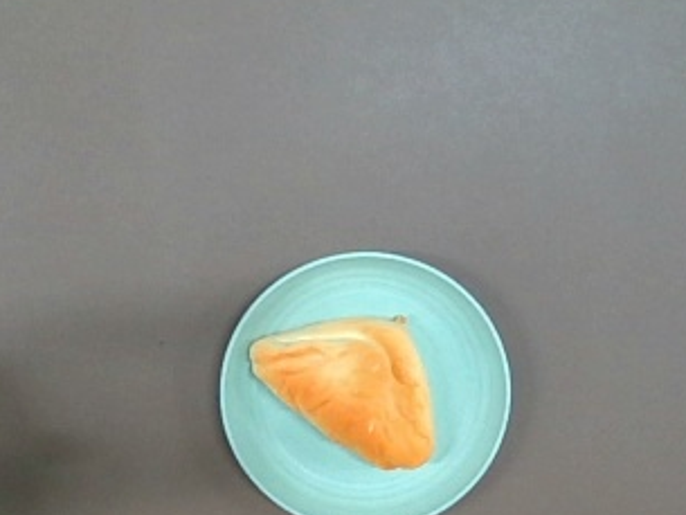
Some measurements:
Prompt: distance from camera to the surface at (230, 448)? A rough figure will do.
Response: 62 cm.

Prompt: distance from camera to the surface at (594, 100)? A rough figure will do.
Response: 59 cm.

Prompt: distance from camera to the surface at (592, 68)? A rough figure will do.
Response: 59 cm.

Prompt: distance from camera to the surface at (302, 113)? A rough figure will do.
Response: 59 cm.

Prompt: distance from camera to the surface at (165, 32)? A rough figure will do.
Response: 59 cm.

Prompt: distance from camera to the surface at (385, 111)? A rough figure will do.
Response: 59 cm.

